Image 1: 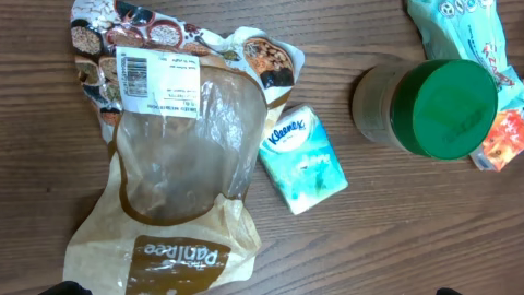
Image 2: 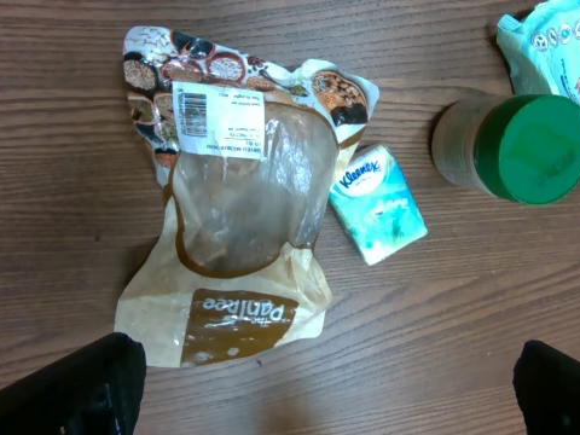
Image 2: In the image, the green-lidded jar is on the right.
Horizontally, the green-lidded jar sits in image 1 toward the right.
